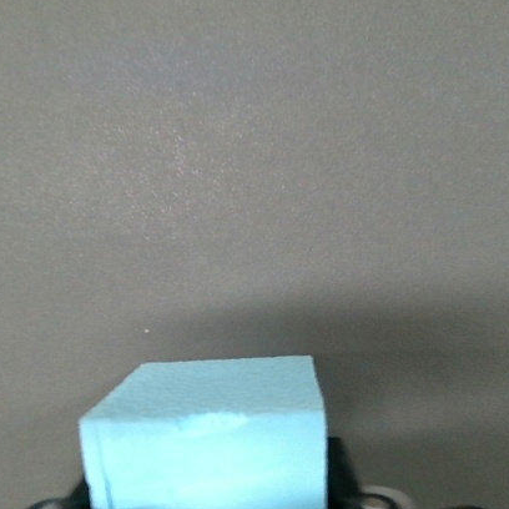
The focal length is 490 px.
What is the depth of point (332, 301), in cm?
16.6
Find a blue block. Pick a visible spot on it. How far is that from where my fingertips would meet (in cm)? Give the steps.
Where the fingertips would meet: pixel (226, 481), depth ≈ 16.4 cm
Blue block: pixel (205, 452), depth ≈ 10.9 cm
Ahead = object depth - fingertip depth = 10.9 - 16.4 = -5.5 cm
Right of the fingertips ≈ -0.1 cm
Down from the fingertips ≈ -2.8 cm
Total distance = sqrt(ahead^2 + right^2 + down^2) = sqrt((-5.5)^2 + (-0.1)^2 + (-2.8)^2) = 6.2 cm
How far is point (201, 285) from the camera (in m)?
0.167
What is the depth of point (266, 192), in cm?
16.3
